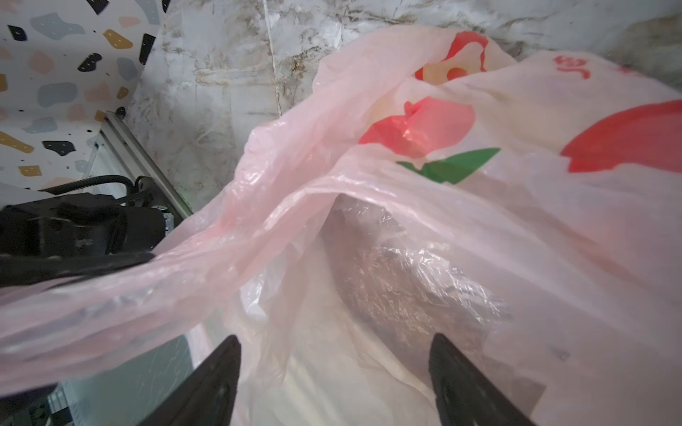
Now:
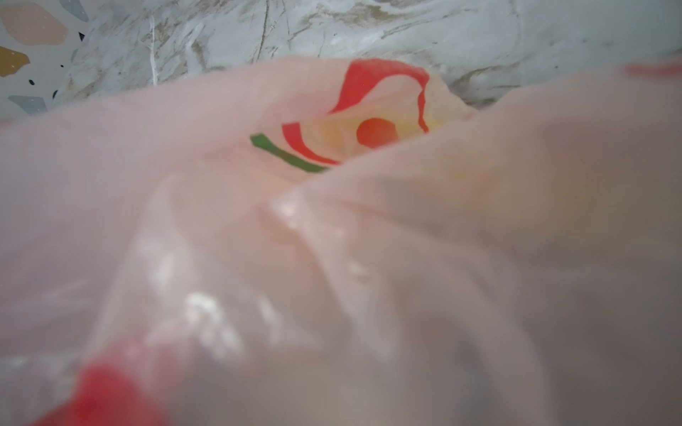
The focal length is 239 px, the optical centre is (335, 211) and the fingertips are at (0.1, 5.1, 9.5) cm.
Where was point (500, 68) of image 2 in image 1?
[534, 19]
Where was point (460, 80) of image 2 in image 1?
[504, 24]
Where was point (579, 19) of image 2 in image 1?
out of view
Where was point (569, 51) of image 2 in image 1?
[582, 12]
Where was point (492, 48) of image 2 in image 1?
[533, 2]
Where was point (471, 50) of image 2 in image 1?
[517, 4]
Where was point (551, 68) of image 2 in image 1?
[567, 23]
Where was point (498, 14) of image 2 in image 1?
out of view
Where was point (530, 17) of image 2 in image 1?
out of view
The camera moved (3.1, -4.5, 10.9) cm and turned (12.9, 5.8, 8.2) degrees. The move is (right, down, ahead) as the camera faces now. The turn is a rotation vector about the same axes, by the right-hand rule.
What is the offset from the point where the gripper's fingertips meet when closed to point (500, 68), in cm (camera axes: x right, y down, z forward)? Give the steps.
In image 1: (534, 19)
Lens distortion: small, but non-square pixels can throw off triangulation
Depth ~ 13.1 cm
Right of the camera ~ 9.1 cm
Down from the camera ~ -7.4 cm
Offset = (right, down, depth) - fingertips = (9.1, -7.4, 13.1) - (0.1, 5.1, 9.5) = (9.0, -12.5, 3.6) cm
Would closing now pinch that exact spot? no
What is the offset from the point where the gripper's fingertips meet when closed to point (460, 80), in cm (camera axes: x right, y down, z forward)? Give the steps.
In image 1: (504, 24)
Lens distortion: small, but non-square pixels can throw off triangulation
Depth ~ 13.8 cm
Right of the camera ~ 7.2 cm
Down from the camera ~ -7.1 cm
Offset = (right, down, depth) - fingertips = (7.2, -7.1, 13.8) - (0.1, 5.1, 9.5) = (7.1, -12.2, 4.3) cm
Would closing now pinch that exact spot? no
